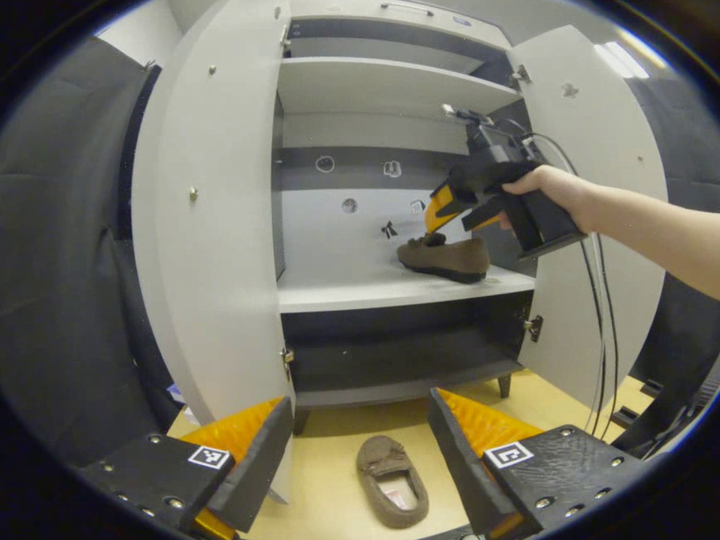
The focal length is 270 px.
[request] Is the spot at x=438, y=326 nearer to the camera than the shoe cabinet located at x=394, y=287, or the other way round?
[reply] The shoe cabinet located at x=394, y=287
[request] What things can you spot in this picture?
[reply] I can see an open cabinet, two brown shoes, a person's arm, some black and orange grippers, cables and dark curtains.
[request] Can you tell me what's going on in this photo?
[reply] Someone is using a hand-held gripper to handle a brown shoe on a shelf of an open cabinet, while a matching shoe lies below in front of another gripper's jaws.
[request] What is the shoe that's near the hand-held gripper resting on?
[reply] It is resting on a white shelf inside the cabinet.
